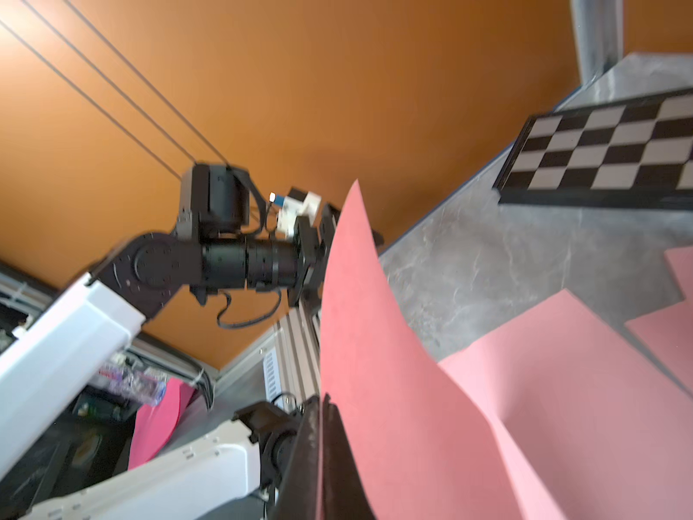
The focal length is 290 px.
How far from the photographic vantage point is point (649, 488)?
0.890 ft

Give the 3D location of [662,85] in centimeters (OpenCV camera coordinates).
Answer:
(46.9, -24.3, 47.3)

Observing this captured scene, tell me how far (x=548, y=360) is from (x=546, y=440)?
3.10 inches

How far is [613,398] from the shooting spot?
1.023ft

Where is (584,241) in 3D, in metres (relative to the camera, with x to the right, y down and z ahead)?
(0.309, -0.023, 0.409)

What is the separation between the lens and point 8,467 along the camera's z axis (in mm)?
176

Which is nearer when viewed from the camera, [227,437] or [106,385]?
[227,437]

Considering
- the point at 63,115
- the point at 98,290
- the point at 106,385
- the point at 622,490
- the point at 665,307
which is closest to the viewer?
the point at 98,290

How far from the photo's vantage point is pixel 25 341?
0.599 feet

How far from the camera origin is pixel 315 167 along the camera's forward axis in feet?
1.70

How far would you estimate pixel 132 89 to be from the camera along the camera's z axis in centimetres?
38.9

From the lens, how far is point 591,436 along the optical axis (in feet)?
1.00

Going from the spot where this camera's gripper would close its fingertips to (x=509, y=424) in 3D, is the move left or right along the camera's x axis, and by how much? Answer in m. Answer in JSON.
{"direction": "right", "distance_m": 0.186}

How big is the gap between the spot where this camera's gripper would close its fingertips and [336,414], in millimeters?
11

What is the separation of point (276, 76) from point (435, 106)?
0.28 meters

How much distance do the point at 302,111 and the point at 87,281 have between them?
37.5 cm

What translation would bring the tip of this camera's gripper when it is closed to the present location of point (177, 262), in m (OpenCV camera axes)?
(-0.147, -0.047, 0.157)

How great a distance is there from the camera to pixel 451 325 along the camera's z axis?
0.45 meters

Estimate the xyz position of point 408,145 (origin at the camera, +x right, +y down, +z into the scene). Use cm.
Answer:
(11.2, -20.0, 55.1)

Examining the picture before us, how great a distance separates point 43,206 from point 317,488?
61.7cm

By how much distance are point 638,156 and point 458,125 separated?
257mm

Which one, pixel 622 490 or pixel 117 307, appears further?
pixel 622 490

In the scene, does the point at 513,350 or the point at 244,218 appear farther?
the point at 513,350

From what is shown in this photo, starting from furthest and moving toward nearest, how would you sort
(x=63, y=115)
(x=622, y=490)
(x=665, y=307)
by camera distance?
(x=63, y=115)
(x=665, y=307)
(x=622, y=490)

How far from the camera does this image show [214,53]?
394mm

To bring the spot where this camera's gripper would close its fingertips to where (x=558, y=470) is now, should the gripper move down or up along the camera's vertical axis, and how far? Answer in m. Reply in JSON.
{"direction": "down", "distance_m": 0.141}

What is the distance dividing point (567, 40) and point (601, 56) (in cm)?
7.2
